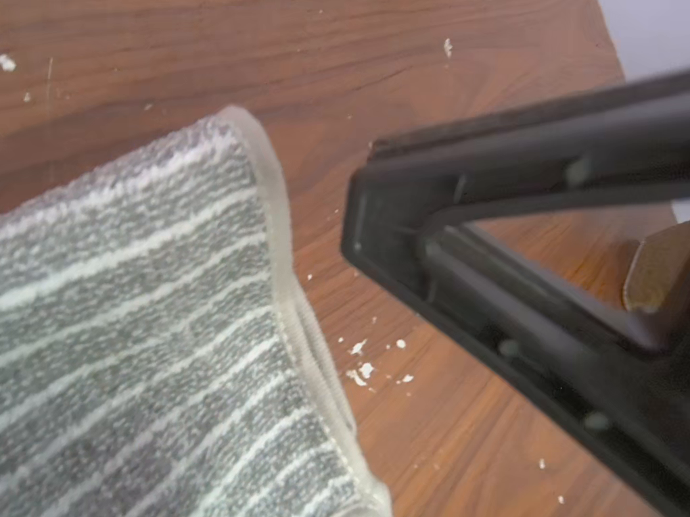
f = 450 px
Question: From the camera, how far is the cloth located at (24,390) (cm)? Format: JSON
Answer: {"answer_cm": 10.2}

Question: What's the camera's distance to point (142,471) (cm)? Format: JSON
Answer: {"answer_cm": 12.0}

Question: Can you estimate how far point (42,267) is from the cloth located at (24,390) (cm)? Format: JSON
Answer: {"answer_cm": 3.0}

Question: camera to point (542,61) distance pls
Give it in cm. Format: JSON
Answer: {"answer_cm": 36.5}

